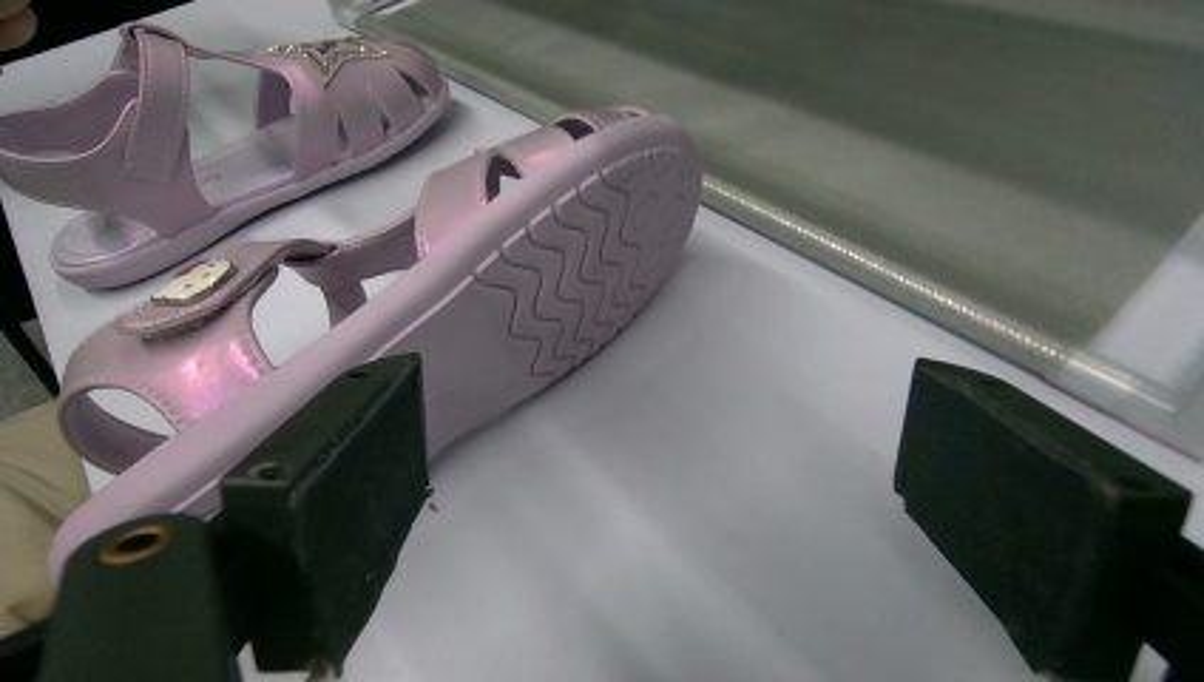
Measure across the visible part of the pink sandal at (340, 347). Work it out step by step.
True size ~ 16.8 cm
Endpoints: (81, 450), (697, 207)
Apparent size = sqrt((697 - 81)**2 + (450 - 207)**2) = 662 px
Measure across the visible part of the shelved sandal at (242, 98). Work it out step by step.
True size ~ 13.5 cm
Endpoints: (40, 199), (361, 40)
Apparent size = sqrt((361 - 40)**2 + (199 - 40)**2) = 358 px
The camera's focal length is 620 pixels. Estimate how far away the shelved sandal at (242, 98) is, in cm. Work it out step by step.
Depth = focal length * true size / apparent size = 620 * 13.5 / 358 = 23.4 cm
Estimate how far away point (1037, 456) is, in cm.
7.1
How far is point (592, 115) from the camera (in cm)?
15.1
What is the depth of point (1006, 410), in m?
0.08
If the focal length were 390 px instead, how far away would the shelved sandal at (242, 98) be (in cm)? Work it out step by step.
Depth = focal length * true size / apparent size = 390 * 13.5 / 358 = 14.7 cm
